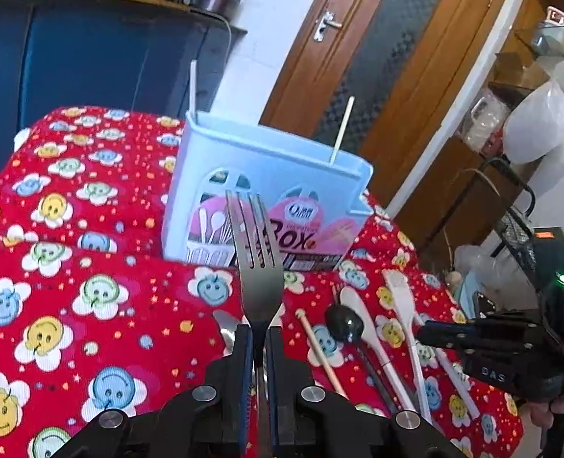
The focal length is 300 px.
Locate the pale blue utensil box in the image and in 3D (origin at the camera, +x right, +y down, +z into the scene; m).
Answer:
(269, 175), at (-0.009, -0.039, 0.220)

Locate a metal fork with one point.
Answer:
(257, 258)

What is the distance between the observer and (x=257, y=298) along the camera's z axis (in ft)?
0.394

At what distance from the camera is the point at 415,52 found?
4.119ft

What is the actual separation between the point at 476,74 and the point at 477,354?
65.29 inches

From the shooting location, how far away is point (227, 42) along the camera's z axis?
1.292 meters

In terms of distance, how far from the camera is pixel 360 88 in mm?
1417

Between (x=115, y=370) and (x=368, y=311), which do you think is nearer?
(x=115, y=370)

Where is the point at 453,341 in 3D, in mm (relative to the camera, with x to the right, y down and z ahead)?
(145, 90, 212)

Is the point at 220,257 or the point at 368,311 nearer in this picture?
the point at 220,257

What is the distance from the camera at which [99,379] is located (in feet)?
0.442

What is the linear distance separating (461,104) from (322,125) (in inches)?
30.81

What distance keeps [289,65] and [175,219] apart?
146.4 cm

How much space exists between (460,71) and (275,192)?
1.611 metres

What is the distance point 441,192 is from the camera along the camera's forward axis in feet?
4.218

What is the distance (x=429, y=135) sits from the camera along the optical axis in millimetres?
1453

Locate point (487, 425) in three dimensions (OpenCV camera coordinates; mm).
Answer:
(230, 203, 218)

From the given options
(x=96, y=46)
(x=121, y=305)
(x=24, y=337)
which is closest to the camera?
(x=24, y=337)

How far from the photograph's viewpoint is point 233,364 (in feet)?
0.286
